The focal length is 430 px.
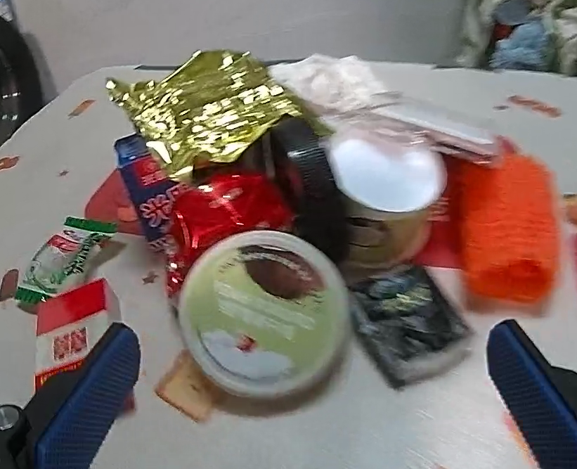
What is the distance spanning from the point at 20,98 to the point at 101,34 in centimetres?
31.2

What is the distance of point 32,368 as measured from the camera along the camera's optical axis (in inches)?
9.86

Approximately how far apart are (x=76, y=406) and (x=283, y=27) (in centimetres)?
120.1

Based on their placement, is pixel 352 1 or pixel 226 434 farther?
pixel 352 1

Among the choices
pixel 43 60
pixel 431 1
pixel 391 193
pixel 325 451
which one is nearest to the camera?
pixel 325 451

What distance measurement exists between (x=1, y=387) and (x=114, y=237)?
0.154 meters

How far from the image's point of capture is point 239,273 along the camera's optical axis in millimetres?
215

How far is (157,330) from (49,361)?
0.242 ft

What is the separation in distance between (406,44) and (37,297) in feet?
3.797

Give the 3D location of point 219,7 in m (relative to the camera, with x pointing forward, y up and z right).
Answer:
(1.071, 0.624, -0.199)

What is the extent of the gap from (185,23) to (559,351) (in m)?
1.206

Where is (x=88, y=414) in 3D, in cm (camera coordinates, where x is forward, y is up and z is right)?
(8.4, -4.1, -4.5)

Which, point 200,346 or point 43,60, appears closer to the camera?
point 200,346

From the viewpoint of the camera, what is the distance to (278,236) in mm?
222

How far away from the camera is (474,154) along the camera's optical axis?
0.851 feet

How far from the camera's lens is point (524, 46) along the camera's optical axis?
700 millimetres

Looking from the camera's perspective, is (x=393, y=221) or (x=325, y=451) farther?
(x=393, y=221)

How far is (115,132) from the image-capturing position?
0.475m

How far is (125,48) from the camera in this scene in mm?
1149

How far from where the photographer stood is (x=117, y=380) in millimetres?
101

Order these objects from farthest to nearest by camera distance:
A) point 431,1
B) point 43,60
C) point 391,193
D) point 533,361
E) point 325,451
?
point 43,60 → point 431,1 → point 391,193 → point 325,451 → point 533,361

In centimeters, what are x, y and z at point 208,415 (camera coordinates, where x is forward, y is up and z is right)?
(21.7, -9.8, -4.4)

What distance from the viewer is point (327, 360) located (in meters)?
0.207
